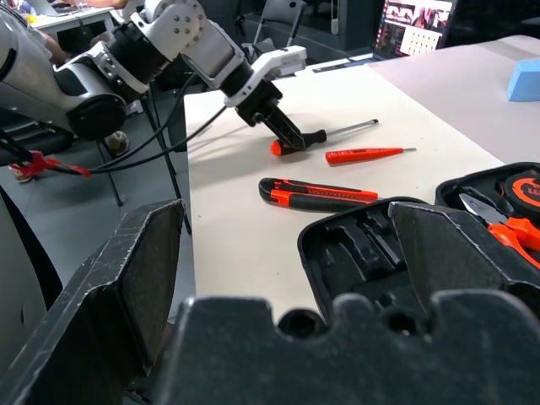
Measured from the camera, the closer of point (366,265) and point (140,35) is point (366,265).
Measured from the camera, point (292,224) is 35.7 cm away.
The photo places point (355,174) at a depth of 40.8 cm.
